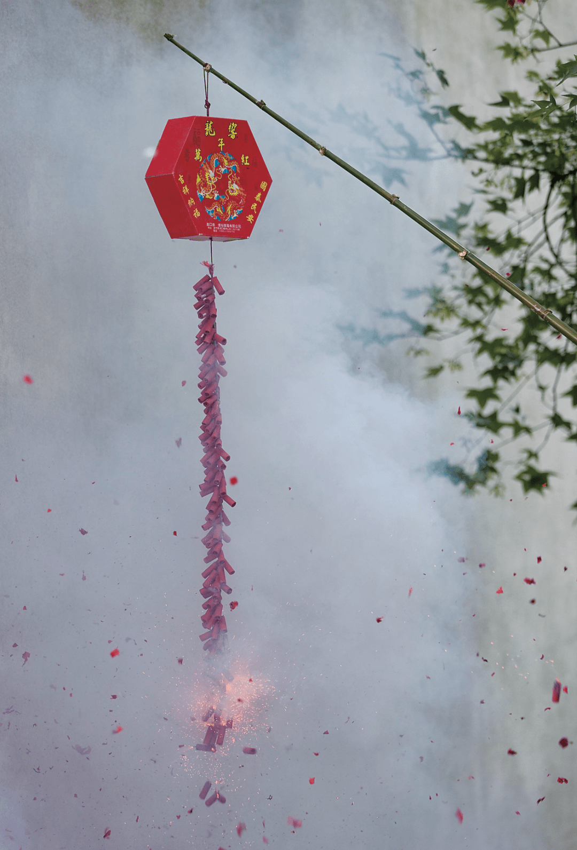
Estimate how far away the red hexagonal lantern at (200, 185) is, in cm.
535.2
